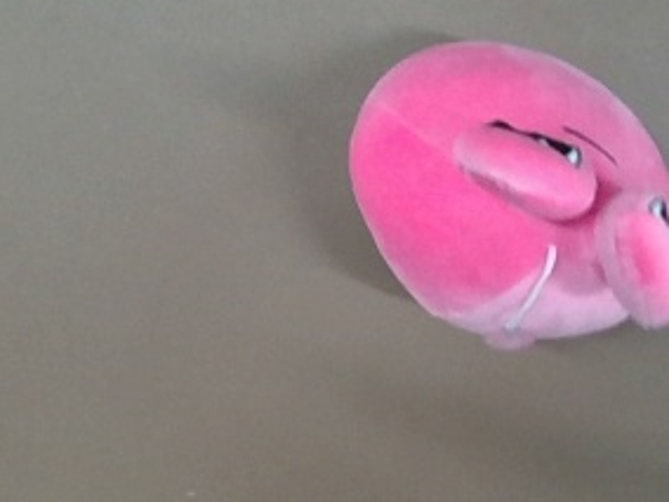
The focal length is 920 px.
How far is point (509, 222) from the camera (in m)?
0.420
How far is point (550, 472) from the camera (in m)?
0.605
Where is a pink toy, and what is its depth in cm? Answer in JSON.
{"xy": [514, 192], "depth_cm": 37.6}
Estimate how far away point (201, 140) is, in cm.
56.0
